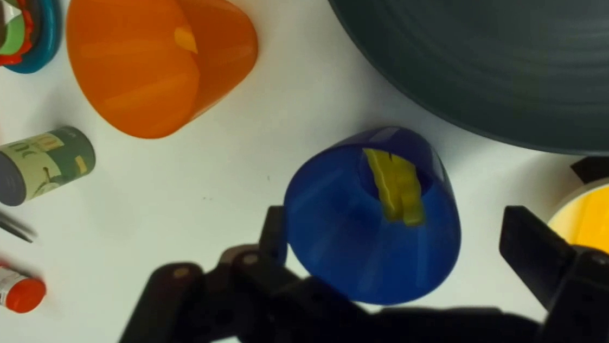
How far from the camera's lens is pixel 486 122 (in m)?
0.18

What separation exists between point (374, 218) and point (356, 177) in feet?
0.09

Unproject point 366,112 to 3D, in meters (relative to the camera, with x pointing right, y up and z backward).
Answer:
(0.037, 0.035, -0.236)

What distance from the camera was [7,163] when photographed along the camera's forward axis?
0.28 m

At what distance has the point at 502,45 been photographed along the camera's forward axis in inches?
7.52

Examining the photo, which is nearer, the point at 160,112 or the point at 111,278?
the point at 160,112

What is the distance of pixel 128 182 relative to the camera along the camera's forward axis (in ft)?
1.08

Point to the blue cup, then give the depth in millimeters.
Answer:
(365, 240), 215 millimeters

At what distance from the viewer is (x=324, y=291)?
0.09 metres

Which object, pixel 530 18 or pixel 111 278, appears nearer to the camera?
pixel 530 18

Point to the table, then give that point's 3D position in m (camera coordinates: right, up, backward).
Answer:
(194,162), at (-0.081, 0.007, -0.297)

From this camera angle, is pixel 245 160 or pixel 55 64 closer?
pixel 245 160

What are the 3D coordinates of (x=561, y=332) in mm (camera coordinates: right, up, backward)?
(50, -32, -77)

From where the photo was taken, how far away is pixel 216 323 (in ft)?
0.38

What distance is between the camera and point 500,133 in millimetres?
179

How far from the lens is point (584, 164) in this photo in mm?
201

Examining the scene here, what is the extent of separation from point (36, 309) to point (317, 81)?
1.433 ft

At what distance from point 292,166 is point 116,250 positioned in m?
0.21

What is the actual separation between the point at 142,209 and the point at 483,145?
0.874 ft
